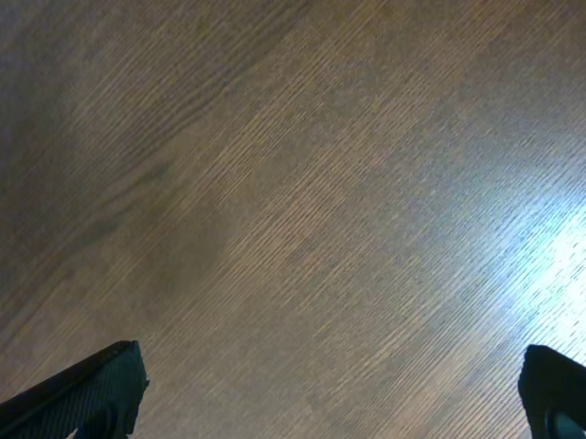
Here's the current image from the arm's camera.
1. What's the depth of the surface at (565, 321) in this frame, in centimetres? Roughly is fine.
The surface at (565, 321) is at a depth of 24 cm.
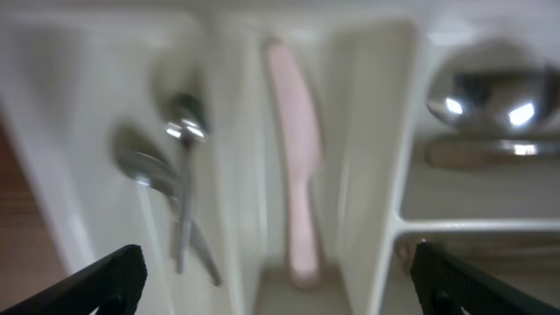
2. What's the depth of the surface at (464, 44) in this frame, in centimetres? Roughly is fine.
The surface at (464, 44) is at a depth of 15 cm.
